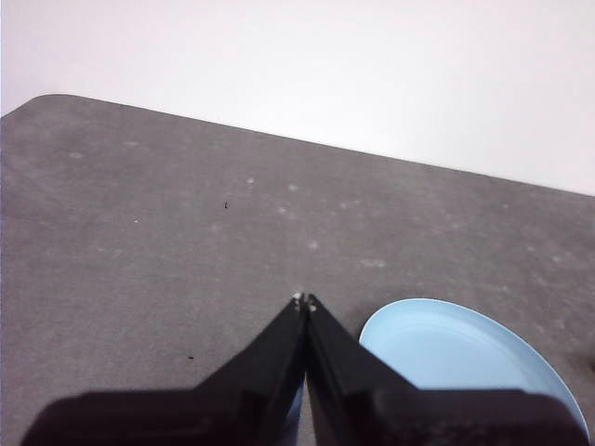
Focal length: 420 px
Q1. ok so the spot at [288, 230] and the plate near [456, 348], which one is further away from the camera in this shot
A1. The spot at [288, 230].

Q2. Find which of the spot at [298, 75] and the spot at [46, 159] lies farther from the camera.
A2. The spot at [298, 75].

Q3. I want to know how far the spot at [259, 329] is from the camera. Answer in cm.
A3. 39.5cm.

